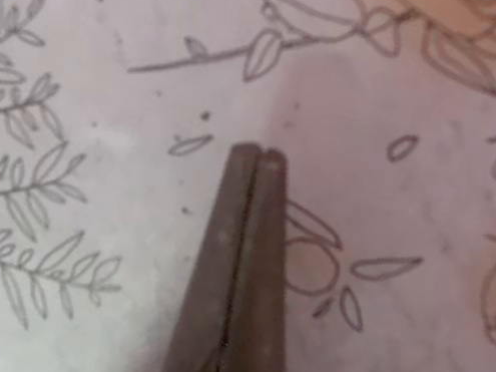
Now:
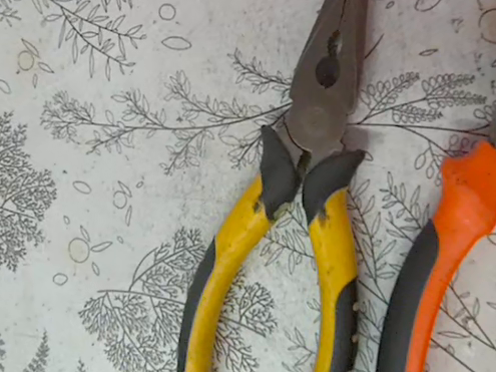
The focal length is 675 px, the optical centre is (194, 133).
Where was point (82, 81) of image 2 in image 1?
out of view
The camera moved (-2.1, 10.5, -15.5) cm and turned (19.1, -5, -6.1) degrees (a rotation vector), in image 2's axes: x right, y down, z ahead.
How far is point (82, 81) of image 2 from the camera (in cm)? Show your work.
Match in image 1: out of view, so can't triangulate
Depth ≈ 26.1 cm
